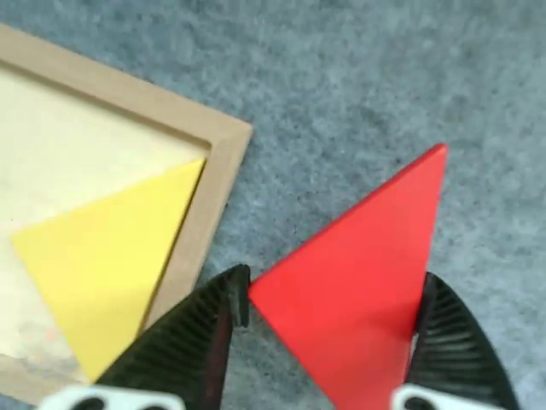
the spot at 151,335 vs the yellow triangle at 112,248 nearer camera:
spot at 151,335
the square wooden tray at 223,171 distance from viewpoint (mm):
121
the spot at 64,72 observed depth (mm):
117
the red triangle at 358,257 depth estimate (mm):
108
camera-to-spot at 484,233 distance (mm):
133
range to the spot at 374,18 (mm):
119
